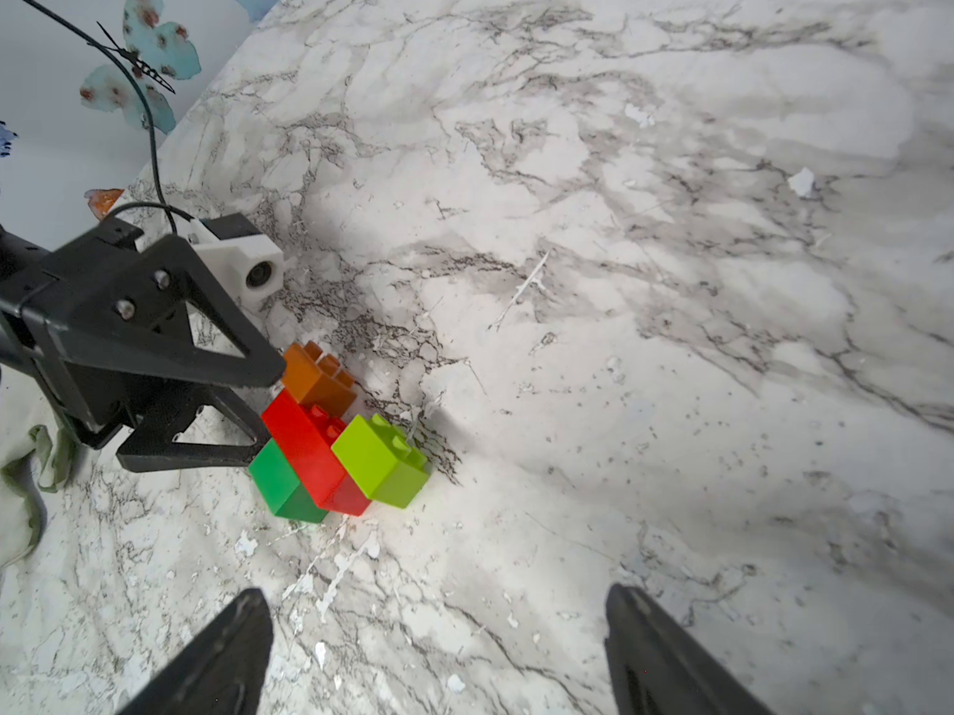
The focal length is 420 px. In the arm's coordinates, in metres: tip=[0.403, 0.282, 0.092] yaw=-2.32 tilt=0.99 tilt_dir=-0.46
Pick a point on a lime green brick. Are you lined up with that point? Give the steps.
Lime green brick: pixel (385, 465)
Spot straight below the gripper: (516, 612)
Error right in the picture ≈ -0.041 m
Error up in the picture ≈ 0.050 m
Picture right, in the arm's axes = (cos(yaw), sin(yaw)) = (cos(-2.32), sin(-2.32)) = (-0.681, -0.732)
Picture up, in the arm's axes = (-sin(yaw), cos(yaw)) = (0.732, -0.681)
Move = error right × picture right + error up × picture up = -0.041 × (-0.681, -0.732) + 0.050 × (0.732, -0.681) = (0.065, -0.004) m
Goal = tip + move = (0.403, 0.282) + (0.065, -0.004) = (0.468, 0.278) m
Distance to move = √(0.065² + (-0.004)²) = 0.065 m
Lined up (within 0.02 m)? 0.065 ≥ 0.02, so no
